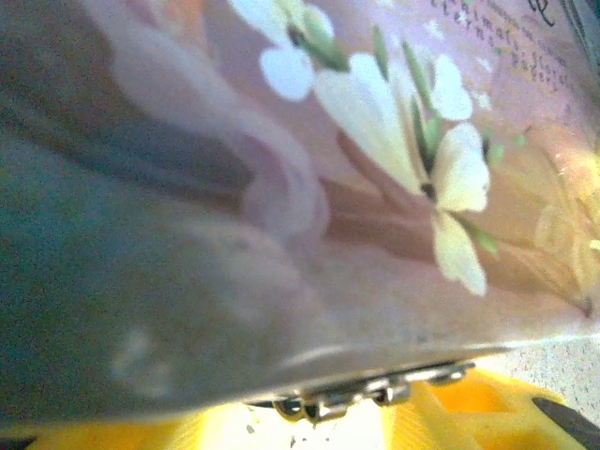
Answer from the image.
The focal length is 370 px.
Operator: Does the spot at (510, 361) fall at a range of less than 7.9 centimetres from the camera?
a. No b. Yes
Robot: a. No
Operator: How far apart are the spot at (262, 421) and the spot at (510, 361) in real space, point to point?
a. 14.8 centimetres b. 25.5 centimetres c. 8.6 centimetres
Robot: a. 14.8 centimetres
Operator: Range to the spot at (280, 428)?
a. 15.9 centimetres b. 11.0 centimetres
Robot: b. 11.0 centimetres
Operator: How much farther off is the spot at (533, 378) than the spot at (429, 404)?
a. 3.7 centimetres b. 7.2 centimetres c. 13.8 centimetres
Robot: c. 13.8 centimetres
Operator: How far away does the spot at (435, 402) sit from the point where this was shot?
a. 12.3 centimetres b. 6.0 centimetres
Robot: b. 6.0 centimetres
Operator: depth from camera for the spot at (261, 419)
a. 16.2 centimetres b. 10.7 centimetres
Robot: b. 10.7 centimetres
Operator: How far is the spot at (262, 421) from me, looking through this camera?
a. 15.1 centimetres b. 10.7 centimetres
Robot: b. 10.7 centimetres
